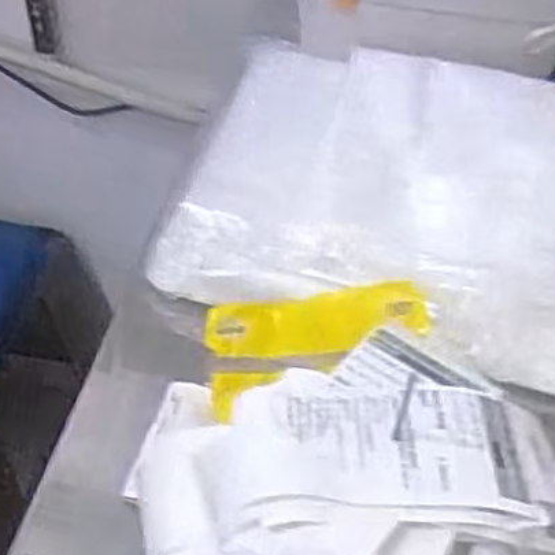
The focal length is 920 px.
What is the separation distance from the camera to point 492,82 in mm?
774

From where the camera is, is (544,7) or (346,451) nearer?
(346,451)

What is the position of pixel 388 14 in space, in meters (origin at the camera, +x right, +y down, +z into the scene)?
(0.091, -0.216, 0.777)

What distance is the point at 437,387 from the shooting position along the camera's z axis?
1.649 ft

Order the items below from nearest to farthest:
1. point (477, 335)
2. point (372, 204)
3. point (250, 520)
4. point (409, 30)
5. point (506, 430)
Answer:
point (250, 520) < point (506, 430) < point (477, 335) < point (372, 204) < point (409, 30)

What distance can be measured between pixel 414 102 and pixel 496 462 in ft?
1.311

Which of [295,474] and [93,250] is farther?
[93,250]

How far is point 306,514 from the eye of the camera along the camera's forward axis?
16.93 inches

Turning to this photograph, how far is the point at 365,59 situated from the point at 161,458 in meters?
0.432

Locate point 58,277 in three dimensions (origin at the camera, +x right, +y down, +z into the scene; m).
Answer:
(-0.314, 0.000, 1.317)

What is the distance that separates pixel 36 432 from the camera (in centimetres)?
117.7

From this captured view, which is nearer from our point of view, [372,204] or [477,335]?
[477,335]

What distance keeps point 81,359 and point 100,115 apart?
0.329 metres

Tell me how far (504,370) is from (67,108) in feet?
2.453

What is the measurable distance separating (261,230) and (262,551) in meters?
0.278

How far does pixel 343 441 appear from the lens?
467 millimetres

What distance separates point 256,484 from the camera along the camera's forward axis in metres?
0.448

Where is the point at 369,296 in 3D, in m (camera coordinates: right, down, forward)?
(0.058, 0.012, 0.585)

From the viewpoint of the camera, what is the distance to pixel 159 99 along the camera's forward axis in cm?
112.9

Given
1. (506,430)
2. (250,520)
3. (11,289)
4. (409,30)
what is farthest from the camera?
(11,289)

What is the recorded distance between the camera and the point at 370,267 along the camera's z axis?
2.066 ft

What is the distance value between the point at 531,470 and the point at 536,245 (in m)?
0.187

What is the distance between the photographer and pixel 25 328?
1.268 meters
